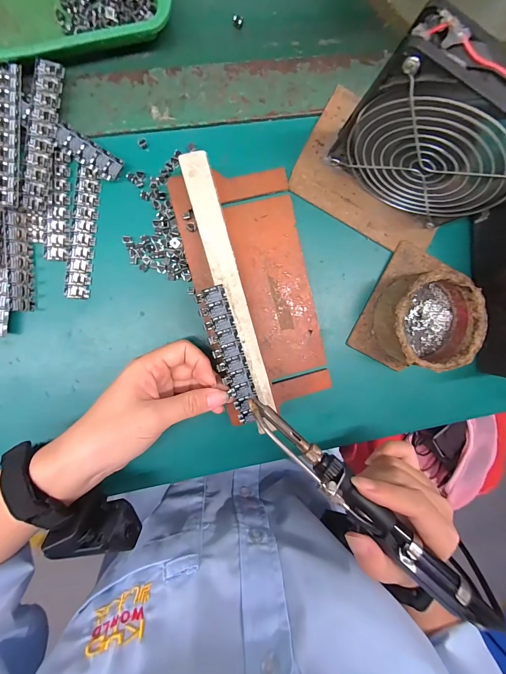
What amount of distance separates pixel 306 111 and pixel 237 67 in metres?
0.068

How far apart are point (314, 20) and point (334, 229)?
180mm

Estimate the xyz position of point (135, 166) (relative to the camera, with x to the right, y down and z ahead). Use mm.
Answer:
(-97, -141, 243)

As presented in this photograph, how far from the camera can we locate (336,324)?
0.917 feet

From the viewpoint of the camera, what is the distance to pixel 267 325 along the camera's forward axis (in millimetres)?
265

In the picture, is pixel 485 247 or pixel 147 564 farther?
pixel 485 247

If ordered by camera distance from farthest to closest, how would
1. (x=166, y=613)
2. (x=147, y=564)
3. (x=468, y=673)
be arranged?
1. (x=468, y=673)
2. (x=147, y=564)
3. (x=166, y=613)

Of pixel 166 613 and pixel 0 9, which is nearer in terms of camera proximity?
pixel 166 613

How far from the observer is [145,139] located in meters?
0.244

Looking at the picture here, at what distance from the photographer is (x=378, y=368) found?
0.942 ft

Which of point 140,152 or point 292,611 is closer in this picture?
point 292,611

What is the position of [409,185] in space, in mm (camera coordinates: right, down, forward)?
(123, -119, 233)

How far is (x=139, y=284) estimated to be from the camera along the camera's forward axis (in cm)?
25.5

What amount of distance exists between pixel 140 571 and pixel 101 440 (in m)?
0.106

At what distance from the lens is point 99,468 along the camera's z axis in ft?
0.662

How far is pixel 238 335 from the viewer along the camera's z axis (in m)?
0.230

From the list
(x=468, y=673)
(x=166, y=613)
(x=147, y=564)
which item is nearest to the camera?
(x=166, y=613)

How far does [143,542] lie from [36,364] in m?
0.172

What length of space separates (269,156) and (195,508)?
323mm

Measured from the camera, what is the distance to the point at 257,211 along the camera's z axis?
256mm

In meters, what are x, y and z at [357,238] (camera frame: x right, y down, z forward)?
(0.096, -0.091, 0.273)

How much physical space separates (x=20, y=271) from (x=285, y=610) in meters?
0.314

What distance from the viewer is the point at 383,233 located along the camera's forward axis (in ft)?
0.905
